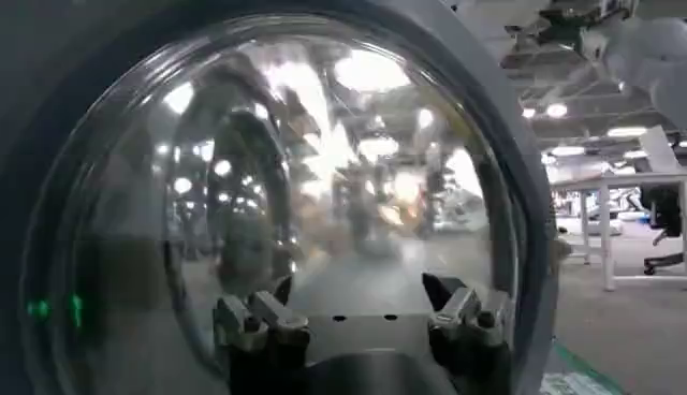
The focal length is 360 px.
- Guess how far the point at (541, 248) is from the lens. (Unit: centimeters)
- 39.1cm or so.
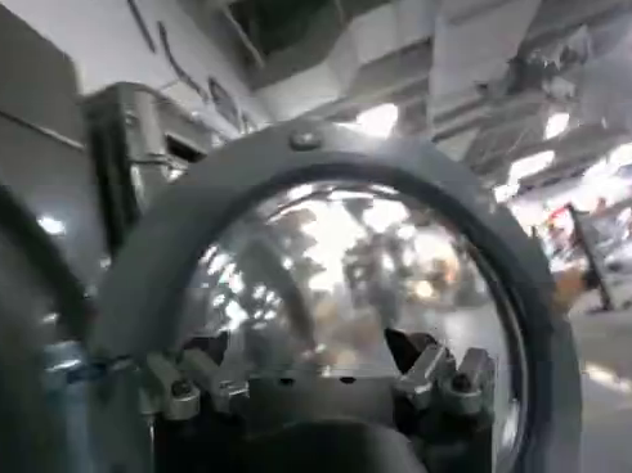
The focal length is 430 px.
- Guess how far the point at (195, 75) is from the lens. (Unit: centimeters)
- 336.0cm or so.
